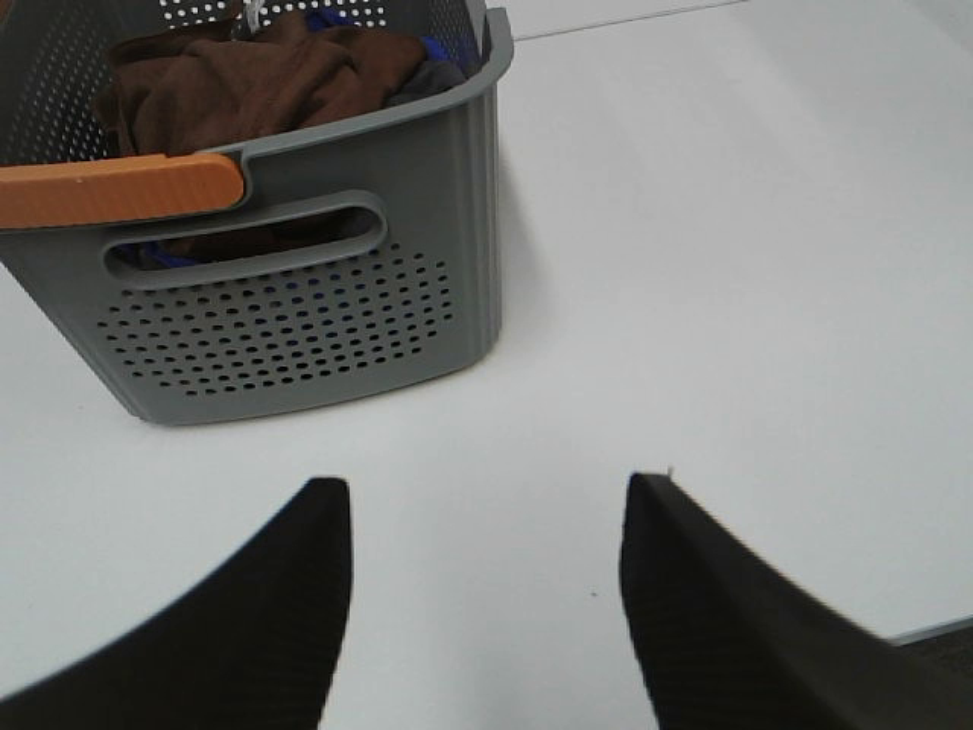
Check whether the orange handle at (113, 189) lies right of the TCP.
No.
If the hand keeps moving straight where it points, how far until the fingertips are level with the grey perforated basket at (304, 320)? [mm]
255
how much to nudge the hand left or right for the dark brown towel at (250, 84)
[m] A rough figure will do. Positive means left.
0.13
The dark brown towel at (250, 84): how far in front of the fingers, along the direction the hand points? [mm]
342
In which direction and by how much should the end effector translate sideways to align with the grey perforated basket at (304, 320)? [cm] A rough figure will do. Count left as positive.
9
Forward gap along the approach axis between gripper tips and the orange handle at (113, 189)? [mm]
192
